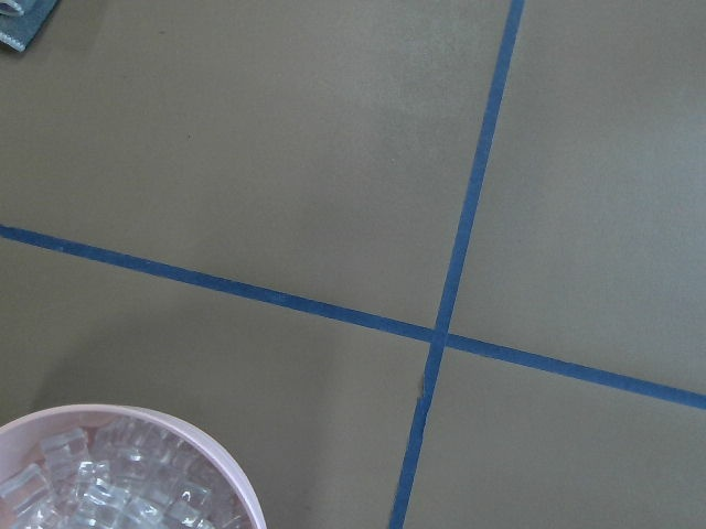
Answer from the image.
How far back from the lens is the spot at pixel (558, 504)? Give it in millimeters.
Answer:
Looks like 363 mm.
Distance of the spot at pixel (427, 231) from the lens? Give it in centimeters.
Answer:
Looks like 38.2 cm.
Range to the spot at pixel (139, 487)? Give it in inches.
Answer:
It's 12.4 in away.
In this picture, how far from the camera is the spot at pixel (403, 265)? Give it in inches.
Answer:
15.0 in.
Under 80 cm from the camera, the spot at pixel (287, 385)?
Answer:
Yes.
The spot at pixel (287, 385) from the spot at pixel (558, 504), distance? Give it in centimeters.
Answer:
That's roughly 21.2 cm.
